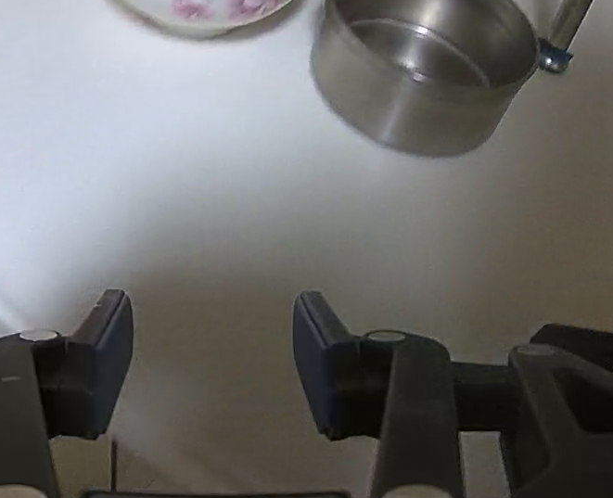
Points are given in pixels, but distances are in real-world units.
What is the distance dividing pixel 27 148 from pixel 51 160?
13mm

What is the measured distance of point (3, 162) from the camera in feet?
0.89

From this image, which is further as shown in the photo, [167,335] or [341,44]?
[341,44]

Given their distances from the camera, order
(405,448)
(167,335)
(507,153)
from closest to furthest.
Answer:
(405,448) → (167,335) → (507,153)

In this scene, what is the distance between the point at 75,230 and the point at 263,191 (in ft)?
0.27

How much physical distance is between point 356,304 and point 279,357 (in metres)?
0.04

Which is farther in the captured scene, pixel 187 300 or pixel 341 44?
pixel 341 44

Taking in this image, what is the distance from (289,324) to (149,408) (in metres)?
0.06

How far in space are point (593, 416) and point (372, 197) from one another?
228 millimetres

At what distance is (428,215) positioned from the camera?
0.31 meters

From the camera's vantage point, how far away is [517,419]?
0.09 meters

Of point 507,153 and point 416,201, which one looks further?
point 507,153

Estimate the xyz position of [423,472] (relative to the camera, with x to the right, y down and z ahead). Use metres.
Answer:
(0.013, 0.024, 0.071)

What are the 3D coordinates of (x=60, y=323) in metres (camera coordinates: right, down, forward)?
(-0.088, 0.029, 0.239)

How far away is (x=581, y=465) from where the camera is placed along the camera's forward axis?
0.07 metres

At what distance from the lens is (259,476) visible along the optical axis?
0.747ft

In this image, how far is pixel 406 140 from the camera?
0.32 m

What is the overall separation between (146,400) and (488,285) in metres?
0.15

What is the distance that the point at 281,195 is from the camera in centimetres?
29.7

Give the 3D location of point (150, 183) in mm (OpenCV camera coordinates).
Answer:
(-65, -27, 284)

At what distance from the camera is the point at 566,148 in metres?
0.36

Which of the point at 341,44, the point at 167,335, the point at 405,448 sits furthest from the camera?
the point at 341,44

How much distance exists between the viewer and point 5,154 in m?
0.27
